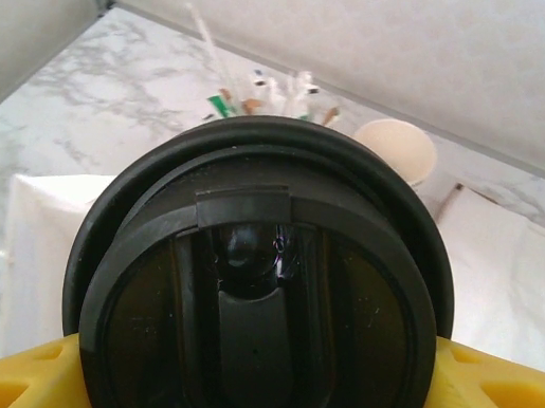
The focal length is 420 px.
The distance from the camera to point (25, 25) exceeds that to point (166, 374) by 67.2 cm.
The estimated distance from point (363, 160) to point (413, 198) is 1.4 cm.
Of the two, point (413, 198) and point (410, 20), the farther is point (410, 20).
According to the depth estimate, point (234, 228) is 8.1 cm from the camera.
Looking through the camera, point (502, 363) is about 7.9 cm away.
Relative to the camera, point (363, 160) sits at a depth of 9.0 cm.
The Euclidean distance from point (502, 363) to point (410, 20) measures 62.2 cm.
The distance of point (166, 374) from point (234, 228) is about 3.3 cm.
